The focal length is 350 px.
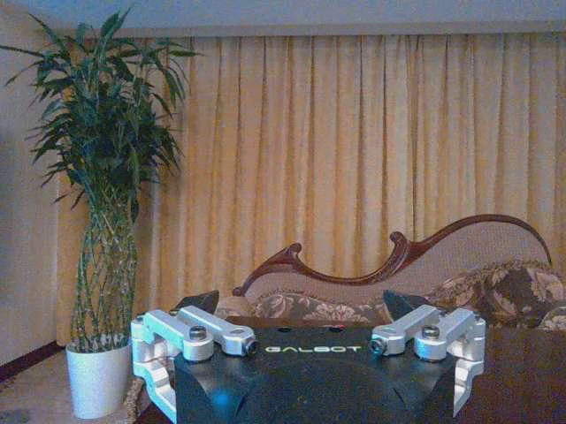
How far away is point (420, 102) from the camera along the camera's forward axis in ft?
8.016

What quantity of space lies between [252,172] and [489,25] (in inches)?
72.78

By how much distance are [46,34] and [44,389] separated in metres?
2.334

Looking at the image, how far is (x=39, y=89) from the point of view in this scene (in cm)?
239.2

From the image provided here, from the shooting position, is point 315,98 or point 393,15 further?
point 315,98

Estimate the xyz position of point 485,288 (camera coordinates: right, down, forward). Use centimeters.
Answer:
(92.8, 33.6, 160.1)

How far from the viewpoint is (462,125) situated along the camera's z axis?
7.987 ft

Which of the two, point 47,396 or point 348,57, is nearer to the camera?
point 47,396

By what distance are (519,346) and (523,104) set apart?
2.391 meters

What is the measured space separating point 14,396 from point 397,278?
2.265 meters

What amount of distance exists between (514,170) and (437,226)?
2.134ft

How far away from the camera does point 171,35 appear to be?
2.453 metres

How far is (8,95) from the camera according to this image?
2164 mm

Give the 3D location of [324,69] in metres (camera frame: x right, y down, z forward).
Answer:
(0.282, -1.051, 2.484)

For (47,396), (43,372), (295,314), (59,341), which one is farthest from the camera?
(59,341)

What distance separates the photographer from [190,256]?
254.0cm

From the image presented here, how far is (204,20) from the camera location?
2.265 meters

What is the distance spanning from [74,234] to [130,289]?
98.7 centimetres

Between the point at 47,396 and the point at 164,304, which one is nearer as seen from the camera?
the point at 47,396

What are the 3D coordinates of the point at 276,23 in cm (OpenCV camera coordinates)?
(-5.5, -127.6, 229.0)

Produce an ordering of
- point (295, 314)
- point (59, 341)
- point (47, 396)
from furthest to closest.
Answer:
point (59, 341)
point (47, 396)
point (295, 314)

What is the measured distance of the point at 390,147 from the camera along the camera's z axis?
2409mm

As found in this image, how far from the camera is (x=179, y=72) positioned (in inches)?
100.71
